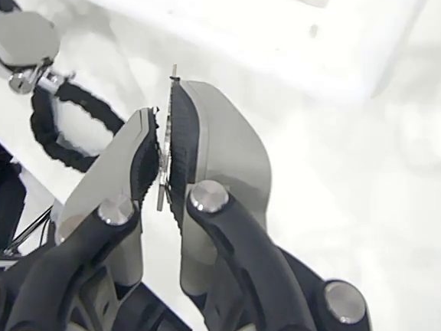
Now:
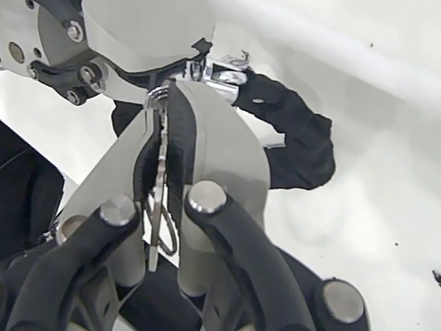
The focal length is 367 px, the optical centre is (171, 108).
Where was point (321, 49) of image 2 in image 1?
[148, 21]
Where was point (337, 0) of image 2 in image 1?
out of view
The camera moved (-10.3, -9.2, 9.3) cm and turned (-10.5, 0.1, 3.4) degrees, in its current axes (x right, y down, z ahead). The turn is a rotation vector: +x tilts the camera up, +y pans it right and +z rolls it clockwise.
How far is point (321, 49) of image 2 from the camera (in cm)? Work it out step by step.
Same point in image 1: (148, 21)
Lens distortion: small
Without the rotation = (148, 21) rotated by (10.5, -0.1, -3.4) degrees = (138, -52)
Disparity in x = 138 - 321 = -183 px
Pixels from centre = 138 - 171 = -33 px
Depth = (focal length * move right - pixels from centre * move ahead) / disparity = (367 * (-10.3) - (-33) * 9.3) / (-183) = (-3780.1 - (-306.9)) / (-183) = -3473.2 / (-183) = 19.0 cm
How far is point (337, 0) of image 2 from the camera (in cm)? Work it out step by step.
Same point in image 1: out of view, so can't triangulate
Depth by eye ~ 17.6 cm
